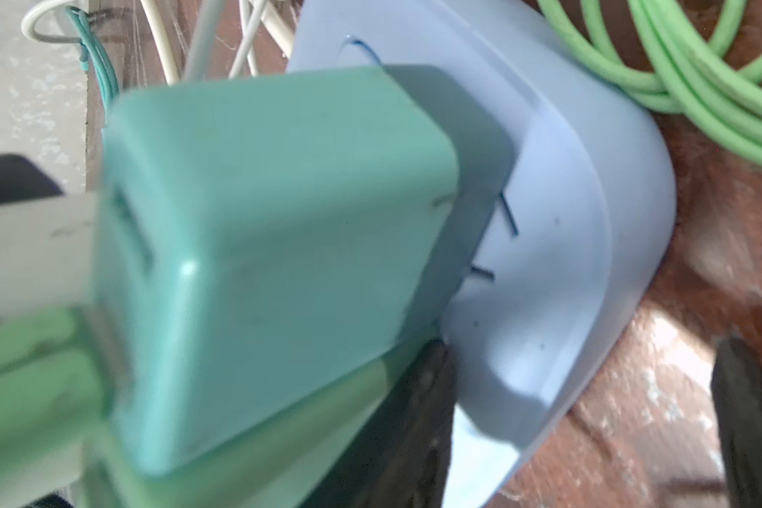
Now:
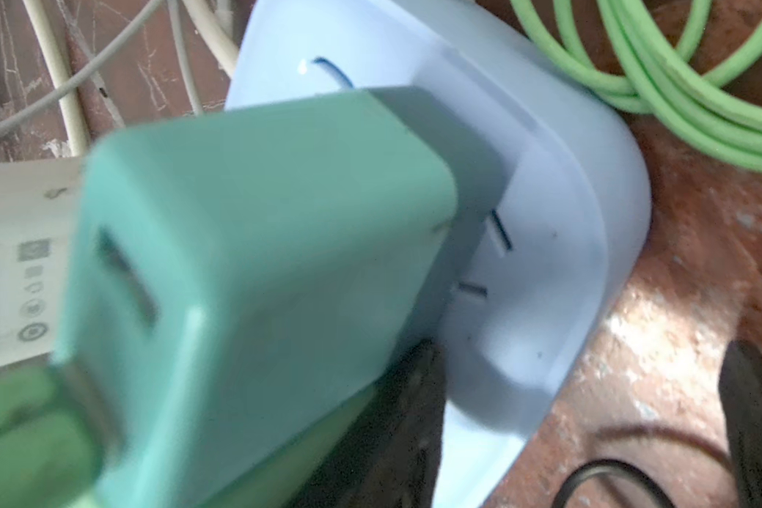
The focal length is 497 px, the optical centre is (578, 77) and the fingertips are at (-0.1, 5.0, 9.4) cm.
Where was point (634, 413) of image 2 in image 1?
[709, 465]
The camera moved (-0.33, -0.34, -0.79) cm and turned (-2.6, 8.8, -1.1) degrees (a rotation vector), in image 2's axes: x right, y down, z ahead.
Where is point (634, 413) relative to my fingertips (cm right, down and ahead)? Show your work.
Match in image 1: (709, 465)
Lens distortion: small, but non-square pixels can throw off triangulation
Depth by eye ≈ 11.5 cm
Right of the camera ≈ 1.3 cm
Down from the camera ≈ 7.3 cm
Offset = (right, down, depth) - fingertips = (1.3, 7.3, 11.5) - (-0.1, 5.0, 9.4) = (1.4, 2.3, 2.1) cm
Between the fingers? no
